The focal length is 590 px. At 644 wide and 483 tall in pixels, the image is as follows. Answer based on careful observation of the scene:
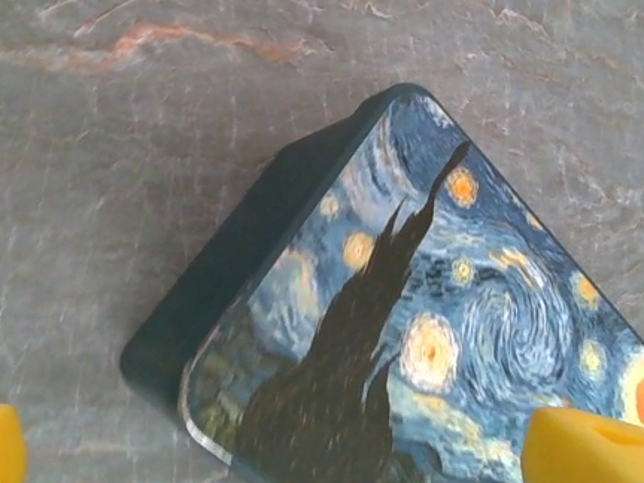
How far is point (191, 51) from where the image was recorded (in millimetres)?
229

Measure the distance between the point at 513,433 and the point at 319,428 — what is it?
7.5cm

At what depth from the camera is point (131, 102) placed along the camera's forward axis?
0.214m

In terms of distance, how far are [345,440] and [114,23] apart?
16.9cm

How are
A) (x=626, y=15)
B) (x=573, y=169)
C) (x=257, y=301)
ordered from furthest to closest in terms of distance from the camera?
(x=626, y=15) > (x=573, y=169) > (x=257, y=301)

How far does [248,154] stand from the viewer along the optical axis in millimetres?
240

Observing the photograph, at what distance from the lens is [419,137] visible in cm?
18.9

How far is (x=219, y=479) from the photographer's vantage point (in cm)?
22.2

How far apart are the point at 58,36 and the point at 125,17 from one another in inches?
1.07

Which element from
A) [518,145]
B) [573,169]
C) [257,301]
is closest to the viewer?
[257,301]

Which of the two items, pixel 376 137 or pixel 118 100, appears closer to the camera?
pixel 376 137

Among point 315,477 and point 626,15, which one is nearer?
point 315,477

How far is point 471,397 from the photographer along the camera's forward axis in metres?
0.191

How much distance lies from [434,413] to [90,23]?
18.1cm

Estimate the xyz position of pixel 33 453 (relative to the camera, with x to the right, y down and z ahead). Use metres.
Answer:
(-0.095, 0.070, 0.188)

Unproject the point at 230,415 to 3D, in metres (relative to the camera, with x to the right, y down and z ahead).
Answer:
(-0.023, 0.044, 0.148)

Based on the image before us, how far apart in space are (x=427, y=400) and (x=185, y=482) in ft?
0.318

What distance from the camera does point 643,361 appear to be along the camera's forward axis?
0.239m

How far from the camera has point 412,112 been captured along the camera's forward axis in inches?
7.41

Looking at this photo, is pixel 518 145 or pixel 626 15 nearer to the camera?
pixel 518 145

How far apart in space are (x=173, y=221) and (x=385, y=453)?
0.112m

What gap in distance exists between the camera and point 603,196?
1.199ft

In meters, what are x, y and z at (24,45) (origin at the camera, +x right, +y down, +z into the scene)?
(-0.105, -0.069, 0.195)
